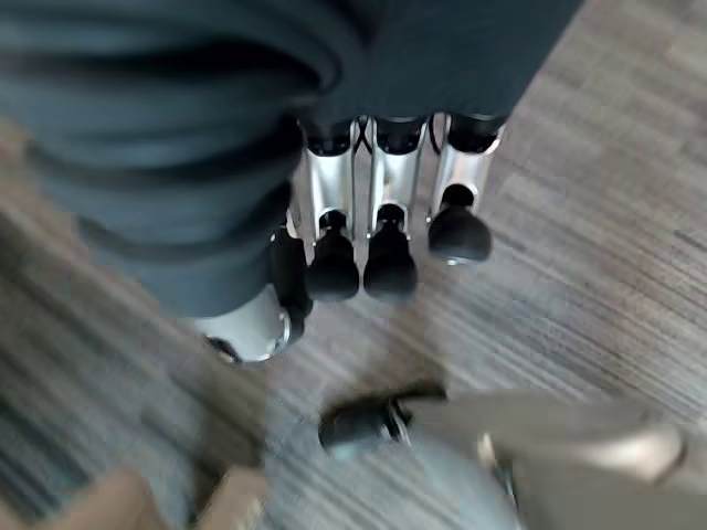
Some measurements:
What's the camera depth reading for point <146, 250>? Use a full sentence.
Seen from the camera, point <146, 250> lies at a depth of 7.7 cm.
Which of point <608, 464> and point <302, 102> is at the front, depth-wise? Use a full sentence.
Of the two, point <608, 464> and point <302, 102>, the one nearest the camera is point <302, 102>.
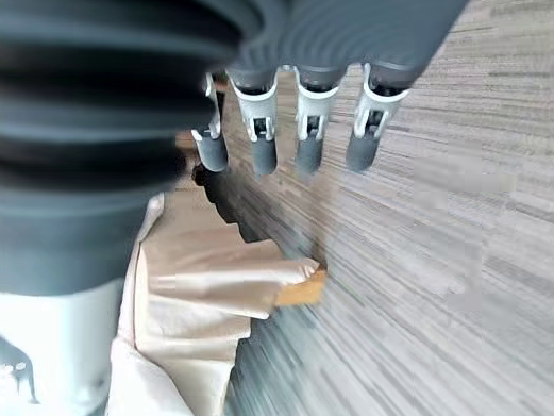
What's the camera depth reading for point <14, 313>? Use a full sentence.
Seen from the camera, point <14, 313> lies at a depth of 8.4 cm.
Which of point <537, 116> and point <140, 130> is at the front, depth-wise? Use a full sentence.
Of the two, point <537, 116> and point <140, 130>, the one nearest the camera is point <140, 130>.
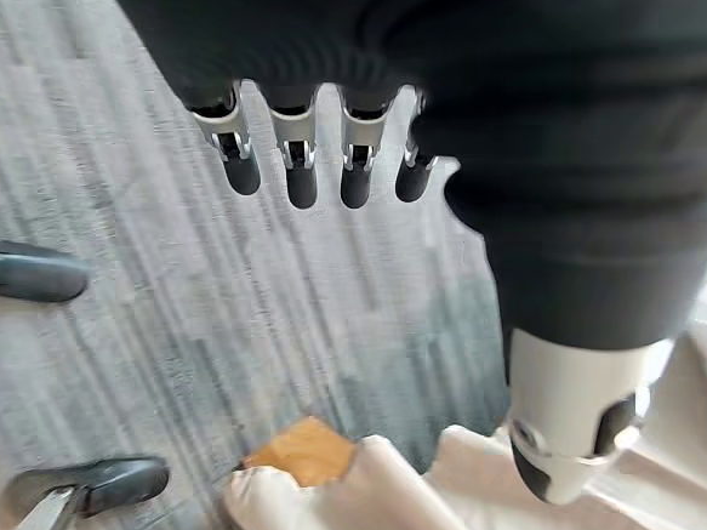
What's the camera depth reading for point <237, 402>? Use a full sentence.
Seen from the camera, point <237, 402> lies at a depth of 54.9 cm.
Which of point <580, 324> and point <80, 96> is at the front, depth-wise? Use a full sentence.
Of the two, point <580, 324> and point <80, 96>, the one nearest the camera is point <580, 324>.
